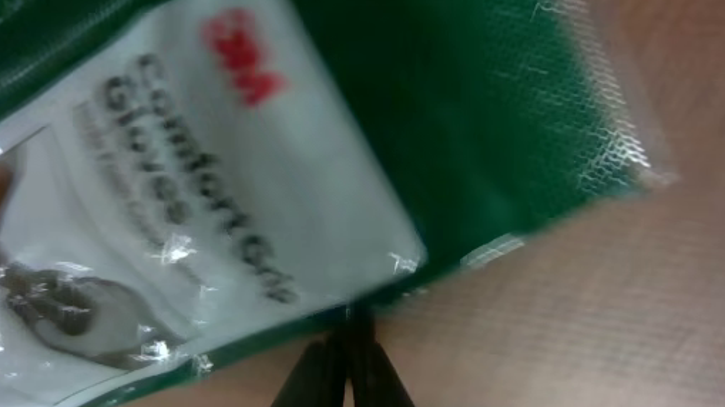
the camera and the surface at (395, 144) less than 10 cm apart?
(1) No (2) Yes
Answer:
2
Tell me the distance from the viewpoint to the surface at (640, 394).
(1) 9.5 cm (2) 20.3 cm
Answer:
1
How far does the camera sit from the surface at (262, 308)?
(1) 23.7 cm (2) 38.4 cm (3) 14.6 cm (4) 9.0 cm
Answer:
4
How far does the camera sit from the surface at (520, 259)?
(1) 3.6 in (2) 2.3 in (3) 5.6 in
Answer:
1
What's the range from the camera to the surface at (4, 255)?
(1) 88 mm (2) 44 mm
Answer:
1
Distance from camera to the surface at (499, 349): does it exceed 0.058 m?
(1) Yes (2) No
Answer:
1
